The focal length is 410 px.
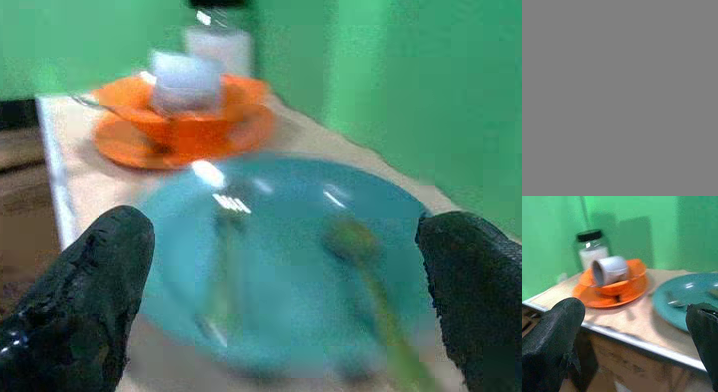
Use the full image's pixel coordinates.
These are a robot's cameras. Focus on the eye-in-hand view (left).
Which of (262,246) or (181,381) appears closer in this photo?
(181,381)

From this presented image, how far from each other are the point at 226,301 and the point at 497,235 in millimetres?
178

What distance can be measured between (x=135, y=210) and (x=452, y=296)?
7.3 cm

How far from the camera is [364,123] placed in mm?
438

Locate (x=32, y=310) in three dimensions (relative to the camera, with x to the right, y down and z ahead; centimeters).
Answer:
(-3.4, 1.7, 6.0)

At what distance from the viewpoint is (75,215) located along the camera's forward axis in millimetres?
327

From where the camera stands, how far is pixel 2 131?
0.86 metres

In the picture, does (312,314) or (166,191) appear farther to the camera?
(166,191)

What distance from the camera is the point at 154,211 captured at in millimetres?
293

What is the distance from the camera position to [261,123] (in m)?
0.47

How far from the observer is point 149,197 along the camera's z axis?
11.92 inches

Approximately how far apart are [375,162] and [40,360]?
38.6 centimetres

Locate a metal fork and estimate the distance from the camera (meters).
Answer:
(224,262), 0.265 meters

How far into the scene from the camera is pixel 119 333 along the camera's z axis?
77mm

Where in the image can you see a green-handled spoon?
(369, 281)

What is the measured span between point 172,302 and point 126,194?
0.498 feet

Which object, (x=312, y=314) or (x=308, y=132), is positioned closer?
(x=312, y=314)

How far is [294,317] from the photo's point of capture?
22.7 centimetres

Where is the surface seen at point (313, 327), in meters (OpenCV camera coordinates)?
(0.029, 0.071, 0.220)
